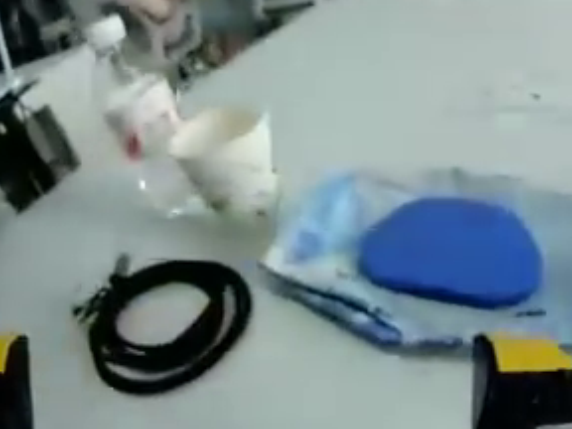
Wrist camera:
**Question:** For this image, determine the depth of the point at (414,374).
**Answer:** 18.9 centimeters or so.

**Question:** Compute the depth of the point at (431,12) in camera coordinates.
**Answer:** That's 60.9 centimeters.

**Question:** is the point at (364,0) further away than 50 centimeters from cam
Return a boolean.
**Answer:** true

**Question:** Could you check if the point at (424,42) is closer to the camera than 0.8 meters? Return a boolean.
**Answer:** true

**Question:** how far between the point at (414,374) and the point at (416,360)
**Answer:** It comes to 0.8 centimeters.

